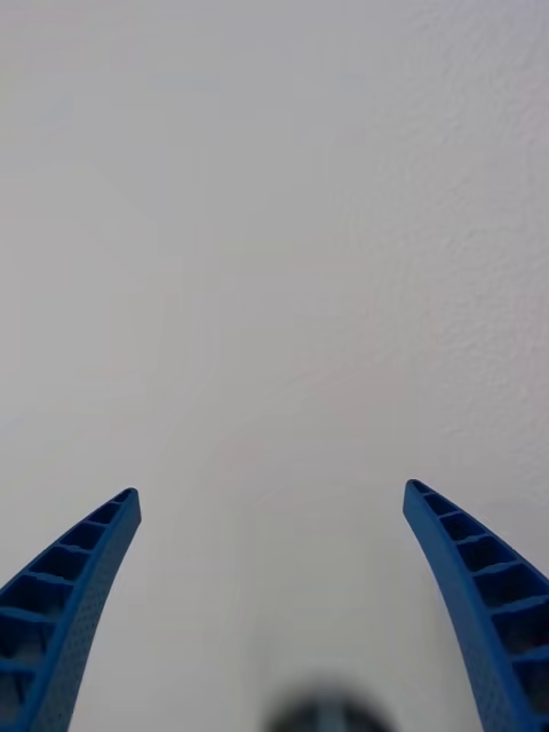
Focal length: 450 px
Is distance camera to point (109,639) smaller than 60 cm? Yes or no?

yes

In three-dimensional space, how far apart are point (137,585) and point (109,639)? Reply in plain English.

The distance of point (137,585) from point (109,639) is about 4 cm.

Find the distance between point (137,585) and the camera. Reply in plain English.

Along the camera's viewing axis, point (137,585) is 24 cm out.

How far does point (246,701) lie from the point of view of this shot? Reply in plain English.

The range from the camera to point (246,701) is 22 cm.

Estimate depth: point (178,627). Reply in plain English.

Point (178,627) appears at a camera distance of 24 cm.

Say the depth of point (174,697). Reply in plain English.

From where the picture was taken, point (174,697) is about 23 cm away.

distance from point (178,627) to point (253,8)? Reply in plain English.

The segment joining point (178,627) and point (253,8) has a length of 32 cm.

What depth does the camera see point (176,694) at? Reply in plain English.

The estimated depth of point (176,694) from the camera is 23 cm.

